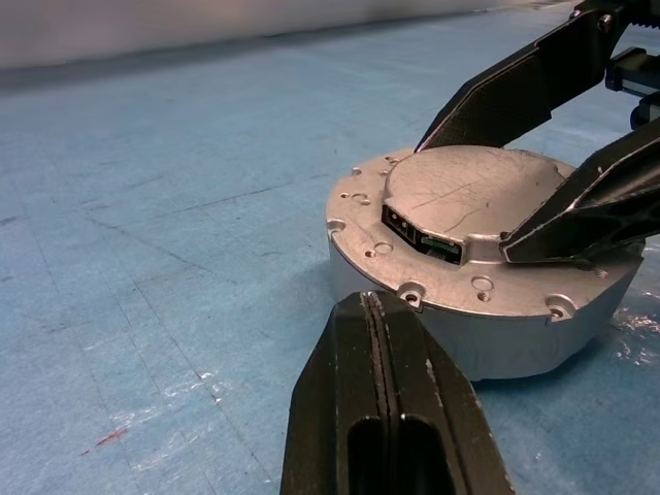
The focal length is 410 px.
Pixel (394,446) — depth?
The depth is 0.062 meters.
So how much further back is pixel (224,114) than pixel (461,428), then?
Estimated 0.252 meters.
Checking: how far is pixel (609,18) from pixel (409,102)?
Roughly 0.212 meters in a straight line.
Give the depth of pixel (609,18) relative to the camera.
Roughly 0.128 meters from the viewpoint.
Can you see whether pixel (409,102) or pixel (406,360) is farther from the camera?
The farther one is pixel (409,102).
Quick one: depth of pixel (184,293)?
It's 0.151 meters away.
What is the direct line distance between pixel (224,114) and pixel (184,293)?
They're about 0.203 meters apart.
